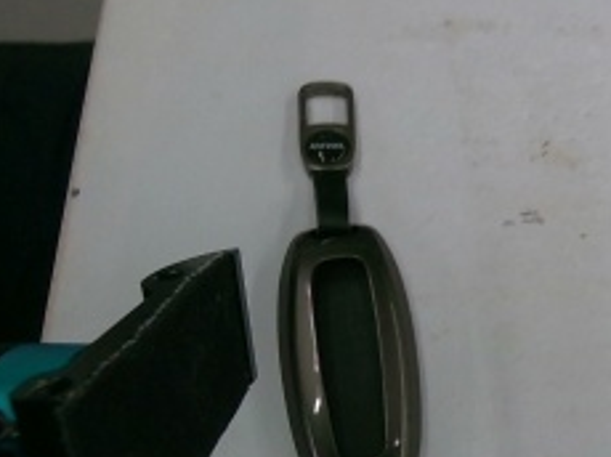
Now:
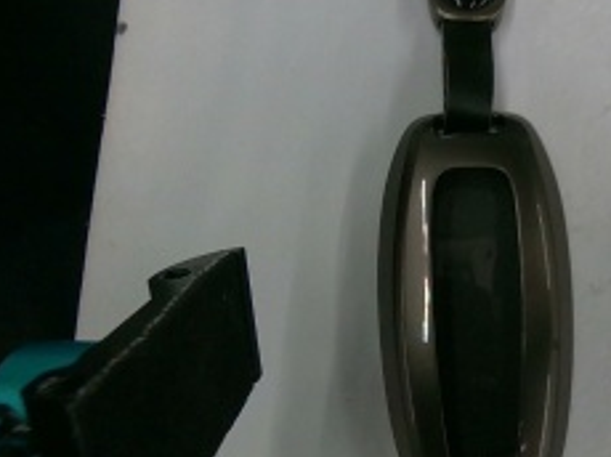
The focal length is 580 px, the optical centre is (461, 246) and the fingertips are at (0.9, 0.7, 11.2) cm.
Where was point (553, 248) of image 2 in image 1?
[398, 306]
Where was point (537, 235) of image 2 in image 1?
[386, 298]
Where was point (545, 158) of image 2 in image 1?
[388, 250]
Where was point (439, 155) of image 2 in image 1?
[315, 252]
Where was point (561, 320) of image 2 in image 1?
[408, 352]
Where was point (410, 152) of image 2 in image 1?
[294, 253]
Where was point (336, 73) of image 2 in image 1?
[237, 211]
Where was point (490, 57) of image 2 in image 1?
[346, 192]
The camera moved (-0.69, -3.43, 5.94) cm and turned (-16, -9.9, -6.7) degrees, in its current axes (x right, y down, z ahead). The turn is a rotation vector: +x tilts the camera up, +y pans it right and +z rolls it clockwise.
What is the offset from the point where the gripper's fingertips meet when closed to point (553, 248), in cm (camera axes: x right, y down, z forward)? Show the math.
Same point in image 1: (398, 306)
Lens distortion: small
Corrected for the turn = (398, 306) rotated by (16, 9.9, 6.7) degrees = (502, 141)
Disparity in y = 141 - 248 = -107 px
Pixels from centre = 141 - 246 = -105 px
Depth = (focal length * move down - pixels from centre * move ahead) / disparity = (580 * (-3.43) - (-105) * 5.94) / (-107) = (-1989.4 - (-623.7)) / (-107) = -1365.7 / (-107) = 12.8 cm
Right of the camera = (x - centre x) * depth / focal length = (553 - 461) * 12.8 / 580 = 2.0 cm
Down from the camera = (y - centre y) * depth / focal length = (248 - 246) * 12.8 / 580 = 0.0 cm
Offset = (right, down, depth) - fingertips = (2.0, 0.0, 12.8) - (0.9, 0.7, 11.2) = (1.1, -0.7, 1.6) cm
Is that point where the fingertips would close? no
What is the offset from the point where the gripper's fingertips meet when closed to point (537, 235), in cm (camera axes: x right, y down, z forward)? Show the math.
Same point in image 1: (386, 298)
Lens distortion: small
Corrected for the turn = (386, 298) rotated by (16, 9.9, 6.7) degrees = (491, 131)
Disparity in y = 131 - 235 = -104 px
Pixels from centre = 131 - 246 = -115 px
Depth = (focal length * move down - pixels from centre * move ahead) / disparity = (580 * (-3.43) - (-115) * 5.94) / (-104) = (-1989.4 - (-683.1)) / (-104) = -1306.3 / (-104) = 12.6 cm
Right of the camera = (x - centre x) * depth / focal length = (537 - 461) * 12.6 / 580 = 1.7 cm
Down from the camera = (y - centre y) * depth / focal length = (235 - 246) * 12.6 / 580 = -0.2 cm
Offset = (right, down, depth) - fingertips = (1.7, -0.2, 12.6) - (0.9, 0.7, 11.2) = (0.8, -0.9, 1.4) cm
Is that point where the fingertips would close? no
